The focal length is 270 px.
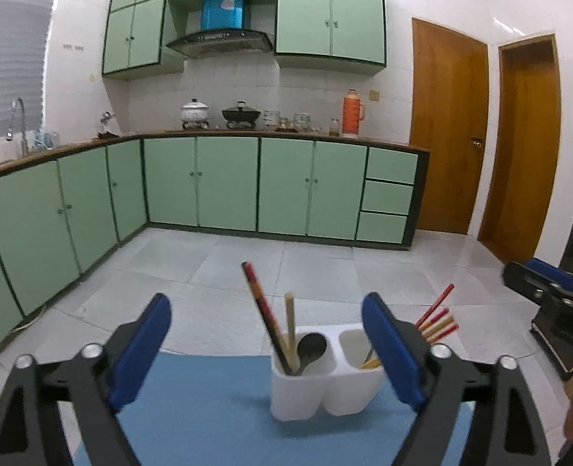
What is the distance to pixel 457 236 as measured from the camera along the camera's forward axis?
92.34 inches

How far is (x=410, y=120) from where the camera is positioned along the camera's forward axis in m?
2.075

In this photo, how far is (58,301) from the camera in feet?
3.438

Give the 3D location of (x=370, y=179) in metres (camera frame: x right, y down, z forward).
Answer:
(0.585, -0.366, 1.777)

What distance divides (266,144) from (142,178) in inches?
40.05

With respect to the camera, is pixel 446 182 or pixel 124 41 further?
pixel 446 182

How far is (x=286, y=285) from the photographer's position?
1483mm

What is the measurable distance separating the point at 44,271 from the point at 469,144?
339.6cm

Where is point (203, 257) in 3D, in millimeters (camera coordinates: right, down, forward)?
(-537, 163, 1695)

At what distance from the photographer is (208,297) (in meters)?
1.321

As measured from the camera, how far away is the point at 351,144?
1694mm

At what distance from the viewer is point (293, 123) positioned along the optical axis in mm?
1848

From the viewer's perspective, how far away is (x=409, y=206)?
1825 mm

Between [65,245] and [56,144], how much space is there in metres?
0.838

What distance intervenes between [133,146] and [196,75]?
0.917 meters

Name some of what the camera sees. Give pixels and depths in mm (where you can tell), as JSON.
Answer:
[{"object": "white holder", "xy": [325, 396], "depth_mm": 284}, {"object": "blue mat", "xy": [195, 431], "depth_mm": 269}, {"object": "plain wooden chopstick", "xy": [290, 319]}, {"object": "red band", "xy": [263, 312]}, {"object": "dark spoon", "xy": [311, 347], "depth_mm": 311}]

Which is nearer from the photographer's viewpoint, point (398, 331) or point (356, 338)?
point (398, 331)

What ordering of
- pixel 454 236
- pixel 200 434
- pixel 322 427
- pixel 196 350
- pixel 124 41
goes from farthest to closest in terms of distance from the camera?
1. pixel 454 236
2. pixel 124 41
3. pixel 196 350
4. pixel 322 427
5. pixel 200 434
